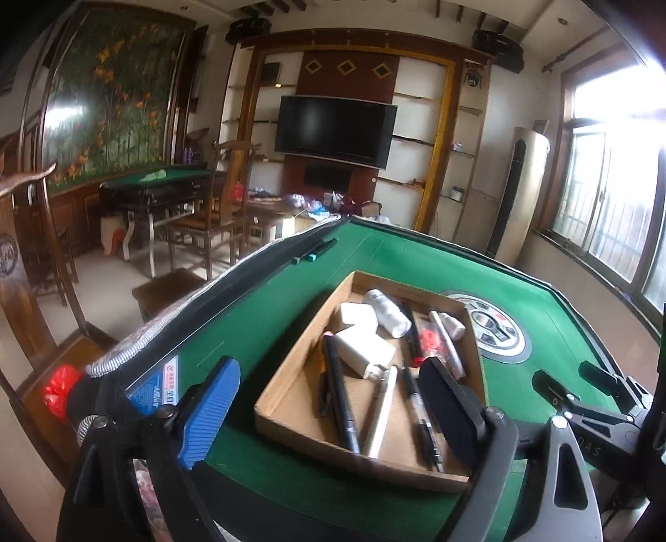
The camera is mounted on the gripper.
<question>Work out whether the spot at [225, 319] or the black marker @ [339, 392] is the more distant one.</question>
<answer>My answer is the spot at [225, 319].</answer>
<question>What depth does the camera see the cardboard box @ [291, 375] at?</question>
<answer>Somewhere near 9.5 inches.</answer>
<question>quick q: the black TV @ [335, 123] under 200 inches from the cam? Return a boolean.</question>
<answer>True</answer>
